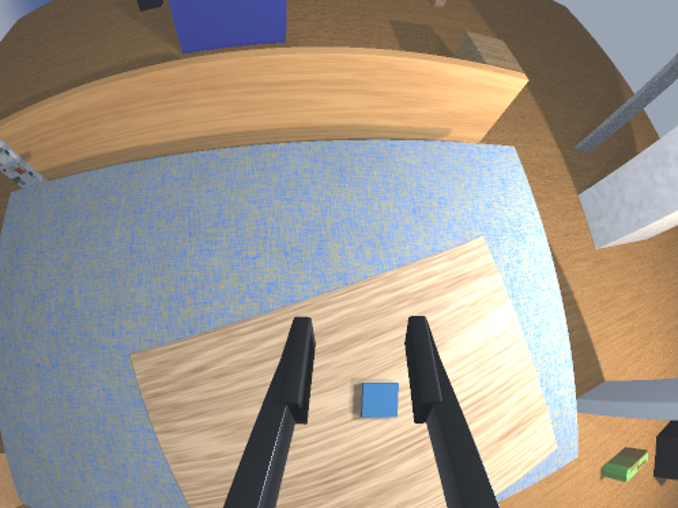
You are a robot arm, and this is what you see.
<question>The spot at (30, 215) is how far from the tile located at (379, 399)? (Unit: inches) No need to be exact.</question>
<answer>28</answer>
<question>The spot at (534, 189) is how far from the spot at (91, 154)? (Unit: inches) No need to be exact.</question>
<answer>81</answer>
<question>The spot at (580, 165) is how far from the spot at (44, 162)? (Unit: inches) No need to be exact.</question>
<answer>111</answer>
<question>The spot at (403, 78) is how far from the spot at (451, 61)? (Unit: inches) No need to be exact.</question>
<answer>4</answer>
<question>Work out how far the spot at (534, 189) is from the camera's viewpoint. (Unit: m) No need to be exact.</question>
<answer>1.58</answer>
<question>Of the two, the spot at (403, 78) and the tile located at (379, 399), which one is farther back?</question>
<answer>spot at (403, 78)</answer>
